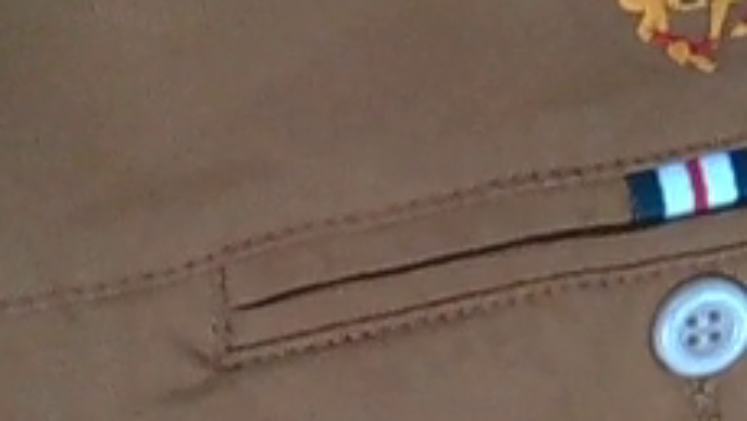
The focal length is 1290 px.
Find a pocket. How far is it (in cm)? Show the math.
Position in the image: (331, 292)
Edge pixels: (634, 172), (656, 270)
Apparent size = sqrt((656 - 634)^2 + (270 - 172)^2) = 100 px
True size: about 1.4 cm
Depth = focal length * true size / apparent size = 1290 * 1.4 / 100 = 18.1 cm
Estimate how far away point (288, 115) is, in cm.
16.1
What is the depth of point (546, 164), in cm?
17.0
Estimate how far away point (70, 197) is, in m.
0.158
